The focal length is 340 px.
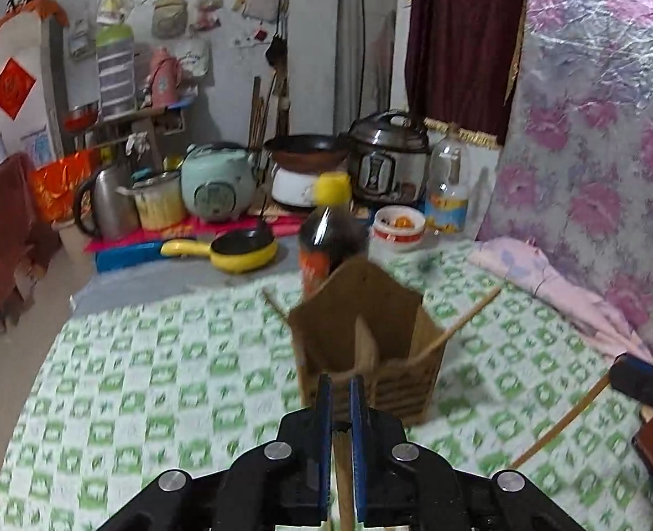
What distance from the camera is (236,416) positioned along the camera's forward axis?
38.6 cm

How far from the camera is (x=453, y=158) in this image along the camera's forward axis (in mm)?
762

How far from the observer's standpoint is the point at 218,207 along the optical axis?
35.44 inches

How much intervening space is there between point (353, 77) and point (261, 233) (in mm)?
1765

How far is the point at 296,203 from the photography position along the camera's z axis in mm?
933

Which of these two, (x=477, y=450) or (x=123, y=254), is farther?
(x=123, y=254)

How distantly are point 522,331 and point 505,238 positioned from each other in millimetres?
267

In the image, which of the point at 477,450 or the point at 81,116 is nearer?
the point at 477,450

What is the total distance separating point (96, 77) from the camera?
5.552 feet

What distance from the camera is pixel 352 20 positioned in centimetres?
181.3

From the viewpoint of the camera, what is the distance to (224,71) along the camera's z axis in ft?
6.557

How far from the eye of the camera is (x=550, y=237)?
0.623 meters

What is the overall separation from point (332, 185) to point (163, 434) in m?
0.356

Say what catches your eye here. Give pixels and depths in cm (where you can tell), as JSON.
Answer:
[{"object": "yellow cap", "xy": [333, 191], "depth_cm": 32.6}, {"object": "green-and-white checked tablecloth", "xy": [146, 376], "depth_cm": 44.0}, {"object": "thin brown wooden chopstick", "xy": [343, 482]}, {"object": "divider", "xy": [368, 349], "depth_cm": 31.5}]

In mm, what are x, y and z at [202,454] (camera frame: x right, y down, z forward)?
(-148, 215, 333)

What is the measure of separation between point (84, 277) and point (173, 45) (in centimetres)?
156.2

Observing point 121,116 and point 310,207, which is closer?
point 310,207

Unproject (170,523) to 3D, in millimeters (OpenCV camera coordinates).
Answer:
(-33, 51, 49)
